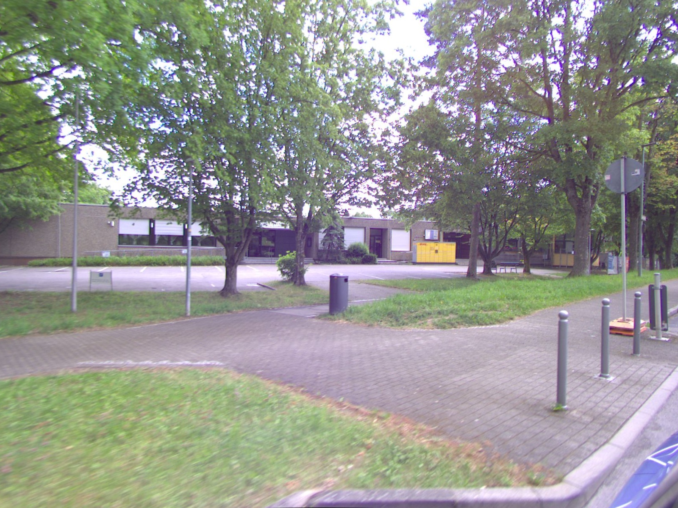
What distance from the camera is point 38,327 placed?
8463mm

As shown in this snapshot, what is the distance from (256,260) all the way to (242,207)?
22136mm

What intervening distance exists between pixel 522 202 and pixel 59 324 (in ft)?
86.2

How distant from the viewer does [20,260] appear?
29.6 m

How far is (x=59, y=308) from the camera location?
10.8m

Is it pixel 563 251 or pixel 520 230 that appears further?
pixel 563 251

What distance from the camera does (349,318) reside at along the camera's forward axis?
9798 millimetres

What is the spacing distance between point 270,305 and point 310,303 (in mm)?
1545

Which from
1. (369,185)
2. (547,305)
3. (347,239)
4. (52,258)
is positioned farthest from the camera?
(347,239)

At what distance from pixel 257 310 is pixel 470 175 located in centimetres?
1492

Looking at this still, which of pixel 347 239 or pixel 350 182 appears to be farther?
pixel 347 239

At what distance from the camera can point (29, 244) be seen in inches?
1168

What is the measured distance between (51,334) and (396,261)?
3339 centimetres

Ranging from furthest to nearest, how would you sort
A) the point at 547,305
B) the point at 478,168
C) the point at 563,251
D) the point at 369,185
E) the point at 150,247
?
1. the point at 563,251
2. the point at 150,247
3. the point at 478,168
4. the point at 369,185
5. the point at 547,305

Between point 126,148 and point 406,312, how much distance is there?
41.7 feet

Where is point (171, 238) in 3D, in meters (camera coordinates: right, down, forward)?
(-13.62, -1.17, 33.71)

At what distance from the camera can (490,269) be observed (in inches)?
1234

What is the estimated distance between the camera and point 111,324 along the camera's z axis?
923 centimetres

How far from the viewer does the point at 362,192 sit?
2002cm

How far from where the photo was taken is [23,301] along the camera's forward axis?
39.2 ft

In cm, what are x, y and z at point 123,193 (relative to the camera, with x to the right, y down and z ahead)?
(-664, -181, 1273)

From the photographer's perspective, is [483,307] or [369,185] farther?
[369,185]

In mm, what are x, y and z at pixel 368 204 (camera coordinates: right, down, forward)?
(1268, -2082, 18296)
